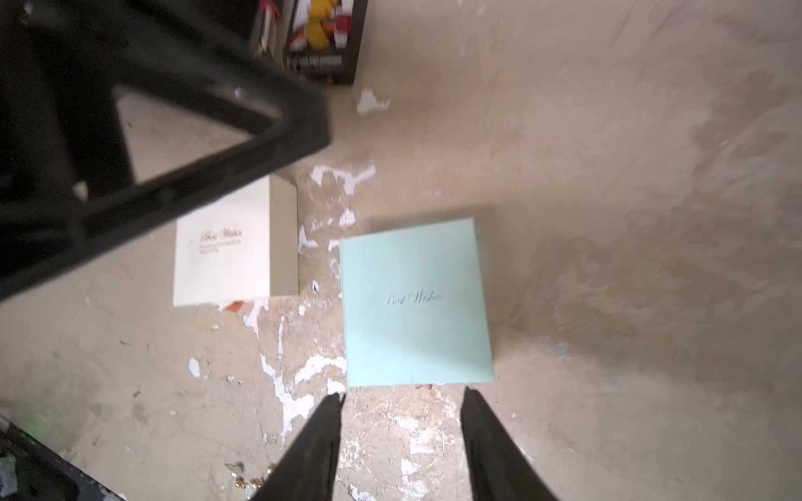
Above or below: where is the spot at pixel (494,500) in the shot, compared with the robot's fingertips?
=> In the shot, the spot at pixel (494,500) is below the robot's fingertips.
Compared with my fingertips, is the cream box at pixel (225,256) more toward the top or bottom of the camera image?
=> The cream box at pixel (225,256) is nearer the top of the camera image than the fingertips.
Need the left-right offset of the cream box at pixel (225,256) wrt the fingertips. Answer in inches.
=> About 5.4 inches left.
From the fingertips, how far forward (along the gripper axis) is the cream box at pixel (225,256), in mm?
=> Estimated 130 millimeters.
